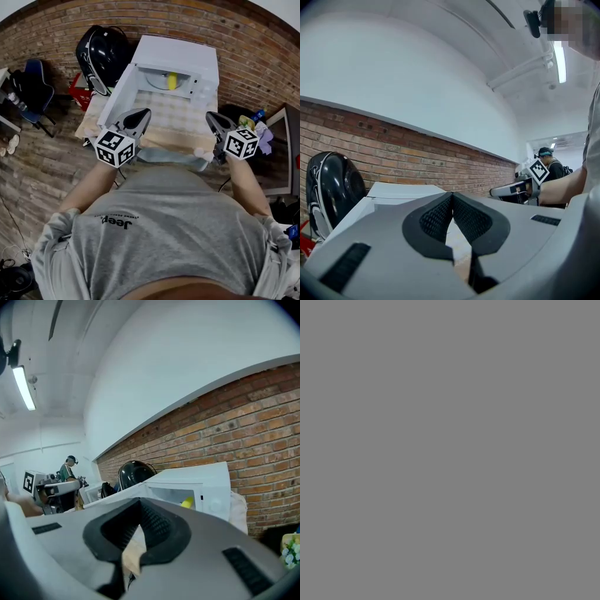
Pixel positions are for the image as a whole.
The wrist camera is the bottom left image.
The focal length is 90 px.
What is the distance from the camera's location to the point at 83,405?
6.827ft

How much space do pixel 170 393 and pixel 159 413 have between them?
15.7cm

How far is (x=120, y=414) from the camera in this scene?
887 millimetres

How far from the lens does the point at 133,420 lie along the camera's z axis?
75.6 cm

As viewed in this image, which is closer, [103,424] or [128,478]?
[128,478]

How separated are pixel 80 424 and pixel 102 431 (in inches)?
75.76

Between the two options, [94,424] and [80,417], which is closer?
[94,424]

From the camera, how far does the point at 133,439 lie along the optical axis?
1014mm

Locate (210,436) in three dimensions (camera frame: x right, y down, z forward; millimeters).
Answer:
(374, -82, 500)

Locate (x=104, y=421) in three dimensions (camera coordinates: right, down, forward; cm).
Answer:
(-68.3, -43.8, 121.1)

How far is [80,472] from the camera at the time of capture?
2.125 meters

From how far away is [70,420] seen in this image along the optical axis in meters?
2.181

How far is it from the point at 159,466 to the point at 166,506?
742 millimetres

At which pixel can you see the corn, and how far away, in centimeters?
(187, 503), 44.4 centimeters

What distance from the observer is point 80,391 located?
1563 millimetres

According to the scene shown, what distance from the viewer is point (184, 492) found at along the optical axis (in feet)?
2.015

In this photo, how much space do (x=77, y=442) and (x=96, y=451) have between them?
1.165m

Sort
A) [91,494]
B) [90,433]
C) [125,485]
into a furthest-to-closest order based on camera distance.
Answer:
[90,433] → [91,494] → [125,485]
